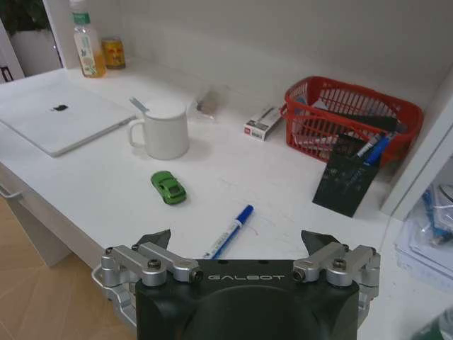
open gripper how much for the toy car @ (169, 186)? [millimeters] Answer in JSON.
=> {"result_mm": 38}
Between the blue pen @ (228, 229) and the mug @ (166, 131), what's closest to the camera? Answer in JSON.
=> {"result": "blue pen"}
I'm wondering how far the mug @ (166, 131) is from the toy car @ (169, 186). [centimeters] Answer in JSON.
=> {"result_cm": 11.5}
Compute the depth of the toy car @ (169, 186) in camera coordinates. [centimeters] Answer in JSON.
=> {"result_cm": 46.8}
